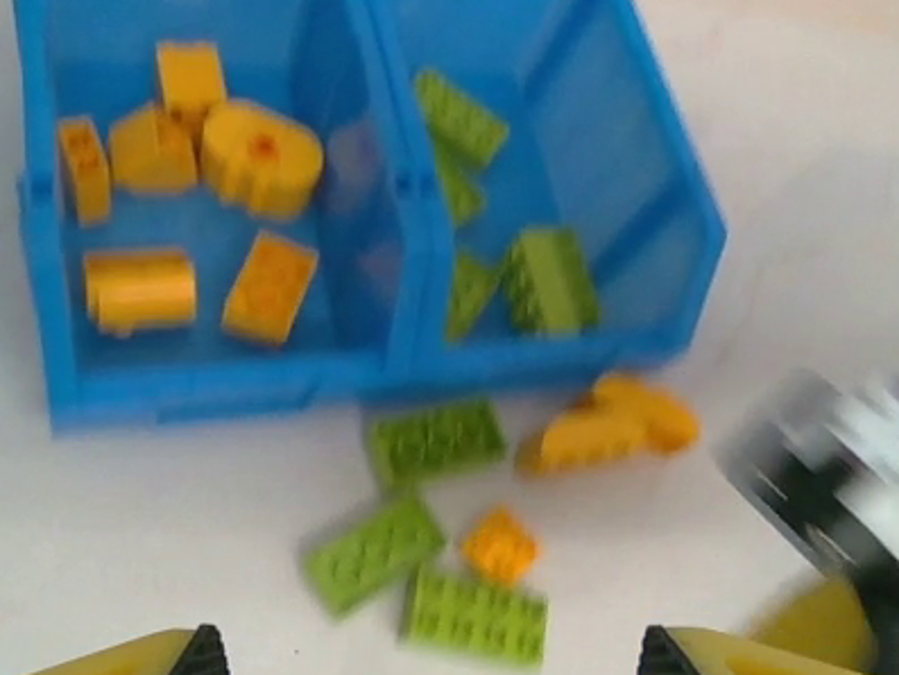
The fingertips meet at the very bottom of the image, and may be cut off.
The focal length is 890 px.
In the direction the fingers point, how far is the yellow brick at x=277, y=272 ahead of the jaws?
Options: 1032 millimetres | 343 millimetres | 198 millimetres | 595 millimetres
343 millimetres
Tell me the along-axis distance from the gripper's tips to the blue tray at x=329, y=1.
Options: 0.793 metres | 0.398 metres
0.398 metres
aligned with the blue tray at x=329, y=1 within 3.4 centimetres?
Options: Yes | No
No
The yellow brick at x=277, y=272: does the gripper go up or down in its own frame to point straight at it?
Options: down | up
down
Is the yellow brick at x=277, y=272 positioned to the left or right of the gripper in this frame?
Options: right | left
left
